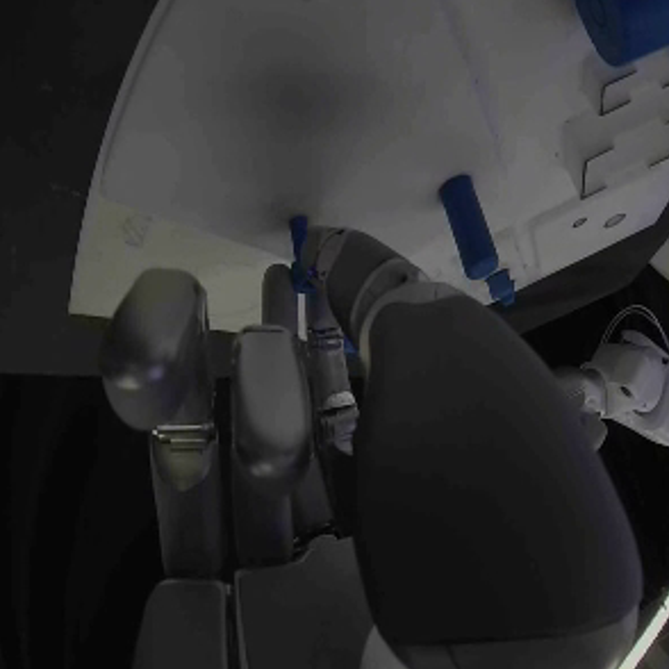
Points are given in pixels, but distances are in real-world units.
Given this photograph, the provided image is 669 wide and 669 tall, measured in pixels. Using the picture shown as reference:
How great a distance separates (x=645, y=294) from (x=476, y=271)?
4.731 feet

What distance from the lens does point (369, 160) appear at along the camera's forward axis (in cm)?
10.7

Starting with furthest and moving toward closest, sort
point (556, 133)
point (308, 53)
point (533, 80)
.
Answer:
point (556, 133), point (533, 80), point (308, 53)

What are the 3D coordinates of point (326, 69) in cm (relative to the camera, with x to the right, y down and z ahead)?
(-0.4, -5.8, 7.3)

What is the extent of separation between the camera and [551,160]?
13.3 cm

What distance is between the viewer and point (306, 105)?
0.08 m

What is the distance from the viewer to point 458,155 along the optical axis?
0.11 m

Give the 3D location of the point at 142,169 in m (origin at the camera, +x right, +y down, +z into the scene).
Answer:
(-0.062, -0.041, 0.083)

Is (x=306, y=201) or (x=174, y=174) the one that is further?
(x=306, y=201)

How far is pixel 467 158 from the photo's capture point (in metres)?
0.11

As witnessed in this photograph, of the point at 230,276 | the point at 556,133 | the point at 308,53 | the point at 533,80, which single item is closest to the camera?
the point at 308,53

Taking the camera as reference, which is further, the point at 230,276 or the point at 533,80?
the point at 230,276

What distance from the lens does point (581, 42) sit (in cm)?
7.0

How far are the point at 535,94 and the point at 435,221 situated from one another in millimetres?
71

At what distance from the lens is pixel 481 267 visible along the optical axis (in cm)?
11.5

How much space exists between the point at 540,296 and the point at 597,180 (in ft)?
1.09

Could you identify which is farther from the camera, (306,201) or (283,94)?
(306,201)

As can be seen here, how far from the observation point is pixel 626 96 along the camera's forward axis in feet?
0.25

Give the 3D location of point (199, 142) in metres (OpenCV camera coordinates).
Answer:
(-0.042, -0.046, 0.083)

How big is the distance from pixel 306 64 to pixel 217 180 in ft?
0.15

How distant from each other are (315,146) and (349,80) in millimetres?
23

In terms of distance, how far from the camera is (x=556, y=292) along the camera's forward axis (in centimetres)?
39.8

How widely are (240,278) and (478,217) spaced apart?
13.5 cm
